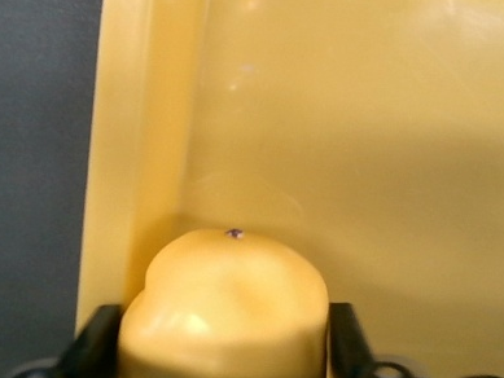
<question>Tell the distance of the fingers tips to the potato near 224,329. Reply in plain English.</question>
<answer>From the fingertips, the distance to the potato near 224,329 comes to 3.9 cm.</answer>
